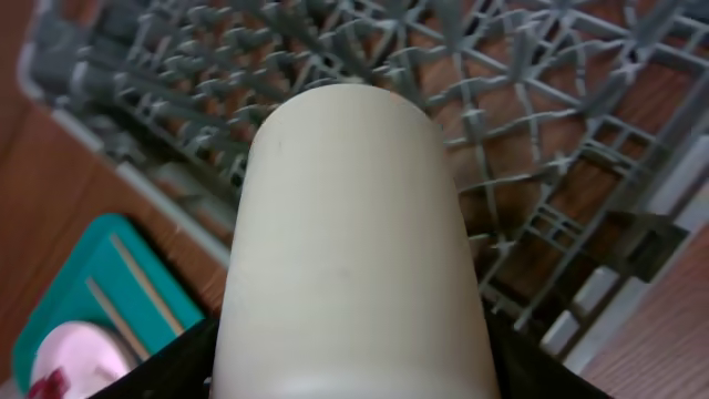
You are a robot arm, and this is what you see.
1. How far away does the cup near (349, 244) sit from the point where this was shot? A rough figure will do.
The distance from the camera to the cup near (349, 244) is 0.07 m.
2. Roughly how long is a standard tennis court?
A standard tennis court is about 23.8 metres (78 feet) long.
3. How far off is pixel (423, 54) from whoever took this picture? A rough figure will do.
Measured from the camera, pixel (423, 54) is 0.30 m away.
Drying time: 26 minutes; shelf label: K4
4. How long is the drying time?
The drying time is 26 minutes.
5. Given pixel (96, 99) and pixel (506, 371), return the one farther from the camera.
Of pixel (96, 99) and pixel (506, 371), the camera is farther from pixel (96, 99).
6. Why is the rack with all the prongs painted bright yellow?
The pronged rack isn't yellow; it's grey.
7. How much more distant from the viewpoint is pixel (34, 194) than pixel (329, 246)? A rough figure will do.
Behind pixel (329, 246), at a greater camera distance, sits pixel (34, 194), by 0.42 m.
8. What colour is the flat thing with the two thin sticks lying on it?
Teal green
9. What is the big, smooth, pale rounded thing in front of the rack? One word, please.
Cup
